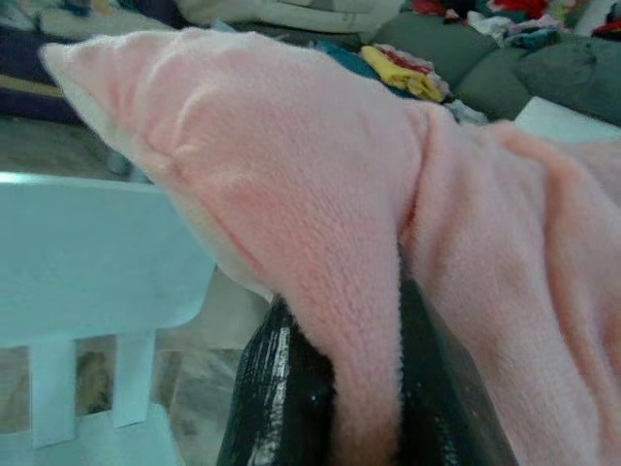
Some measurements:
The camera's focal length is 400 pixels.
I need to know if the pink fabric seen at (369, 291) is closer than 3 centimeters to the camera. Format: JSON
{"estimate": false}
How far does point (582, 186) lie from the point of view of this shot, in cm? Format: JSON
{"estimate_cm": 12.0}
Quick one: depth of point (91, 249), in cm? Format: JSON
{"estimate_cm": 42.7}
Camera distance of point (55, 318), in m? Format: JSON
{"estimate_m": 0.443}
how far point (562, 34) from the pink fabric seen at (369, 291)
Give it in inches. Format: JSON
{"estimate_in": 44.1}
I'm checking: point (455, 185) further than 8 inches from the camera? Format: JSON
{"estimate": false}
